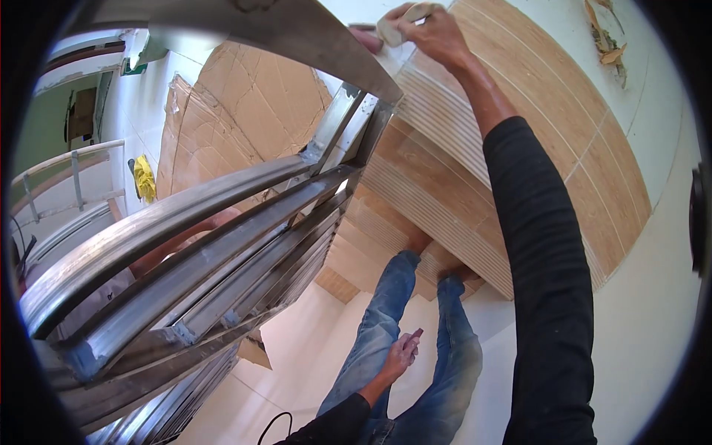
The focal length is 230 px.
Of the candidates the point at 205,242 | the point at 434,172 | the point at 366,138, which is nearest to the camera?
the point at 205,242

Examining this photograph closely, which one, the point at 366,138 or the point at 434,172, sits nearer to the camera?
the point at 366,138

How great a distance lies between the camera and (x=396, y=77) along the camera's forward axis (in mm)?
374

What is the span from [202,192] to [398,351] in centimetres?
53.2

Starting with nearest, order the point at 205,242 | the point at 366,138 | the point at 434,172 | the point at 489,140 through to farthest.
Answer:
the point at 205,242 → the point at 489,140 → the point at 366,138 → the point at 434,172

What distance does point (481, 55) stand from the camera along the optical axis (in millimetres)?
306

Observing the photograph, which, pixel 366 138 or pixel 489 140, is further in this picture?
pixel 366 138

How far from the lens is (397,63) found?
362 mm

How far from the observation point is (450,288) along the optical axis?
0.839m

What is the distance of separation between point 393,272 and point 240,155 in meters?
0.645

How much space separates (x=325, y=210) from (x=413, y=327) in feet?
3.182

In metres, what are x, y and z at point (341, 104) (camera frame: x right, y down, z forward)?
(-0.028, -0.173, 0.310)

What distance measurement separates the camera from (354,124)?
17.24 inches

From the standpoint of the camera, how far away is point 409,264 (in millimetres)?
835

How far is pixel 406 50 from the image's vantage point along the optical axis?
34.5 cm

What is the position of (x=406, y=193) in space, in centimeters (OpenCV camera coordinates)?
(13.9, -8.4, 68.1)

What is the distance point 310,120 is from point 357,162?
16.9cm

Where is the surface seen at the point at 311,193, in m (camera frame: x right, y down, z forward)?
(-0.072, -0.040, 0.330)

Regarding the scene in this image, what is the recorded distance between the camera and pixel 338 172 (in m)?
0.445

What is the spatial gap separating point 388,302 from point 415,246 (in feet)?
1.091

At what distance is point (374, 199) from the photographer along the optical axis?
943mm

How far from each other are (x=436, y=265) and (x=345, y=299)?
357.2 centimetres
